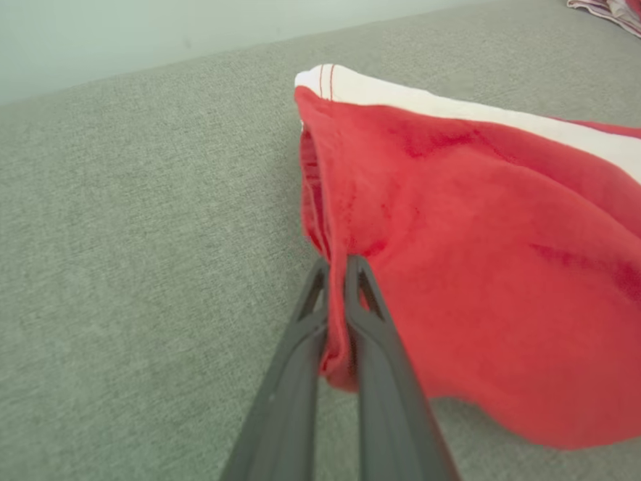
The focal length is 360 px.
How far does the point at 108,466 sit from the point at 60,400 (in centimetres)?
3.0

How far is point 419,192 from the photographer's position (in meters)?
0.16

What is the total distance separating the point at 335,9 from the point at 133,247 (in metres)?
0.42

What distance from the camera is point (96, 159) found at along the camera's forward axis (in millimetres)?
187

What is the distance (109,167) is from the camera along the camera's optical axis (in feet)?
0.60

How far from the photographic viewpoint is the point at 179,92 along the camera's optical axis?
225 millimetres

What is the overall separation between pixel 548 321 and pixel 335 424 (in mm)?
94

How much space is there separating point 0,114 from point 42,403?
18.3cm

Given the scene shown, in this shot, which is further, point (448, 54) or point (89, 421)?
point (448, 54)

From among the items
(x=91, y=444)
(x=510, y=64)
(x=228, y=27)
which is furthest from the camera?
(x=228, y=27)

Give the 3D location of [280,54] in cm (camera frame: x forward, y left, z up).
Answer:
(26.0, 2.9, 13.5)

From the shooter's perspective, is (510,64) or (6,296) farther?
(510,64)

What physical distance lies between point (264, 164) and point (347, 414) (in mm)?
130

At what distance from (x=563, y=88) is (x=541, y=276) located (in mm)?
209

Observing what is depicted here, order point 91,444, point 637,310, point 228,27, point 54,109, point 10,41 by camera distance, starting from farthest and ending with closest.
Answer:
point 228,27 → point 10,41 → point 54,109 → point 637,310 → point 91,444

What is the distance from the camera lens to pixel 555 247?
5.75 inches

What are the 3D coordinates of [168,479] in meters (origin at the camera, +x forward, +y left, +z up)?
(0.112, 0.051, -0.079)

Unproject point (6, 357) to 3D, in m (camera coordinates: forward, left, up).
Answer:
(0.129, 0.118, -0.044)

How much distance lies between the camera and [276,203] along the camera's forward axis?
0.18m

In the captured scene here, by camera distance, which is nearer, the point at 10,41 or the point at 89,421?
the point at 89,421

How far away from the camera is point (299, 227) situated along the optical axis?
16.9 cm

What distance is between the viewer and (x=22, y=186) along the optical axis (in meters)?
0.17

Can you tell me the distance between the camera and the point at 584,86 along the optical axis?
27.3 cm
